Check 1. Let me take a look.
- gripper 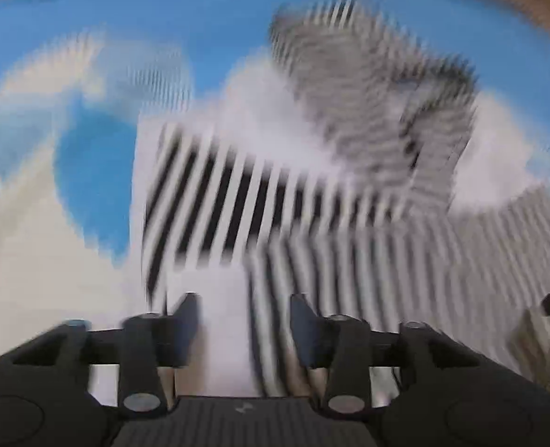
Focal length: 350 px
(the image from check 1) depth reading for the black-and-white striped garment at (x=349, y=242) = 26.9 cm
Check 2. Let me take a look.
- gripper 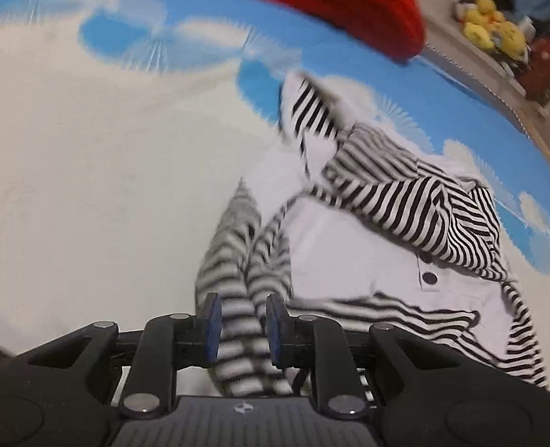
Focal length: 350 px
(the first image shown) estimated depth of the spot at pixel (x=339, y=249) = 26.4 cm
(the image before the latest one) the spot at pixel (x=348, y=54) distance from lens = 36.5 cm
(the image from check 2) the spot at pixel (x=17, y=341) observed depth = 20.8 cm
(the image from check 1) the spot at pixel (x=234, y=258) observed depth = 24.4 cm
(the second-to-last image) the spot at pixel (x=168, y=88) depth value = 33.2 cm
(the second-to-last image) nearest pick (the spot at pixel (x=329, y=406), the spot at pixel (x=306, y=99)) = the spot at pixel (x=329, y=406)
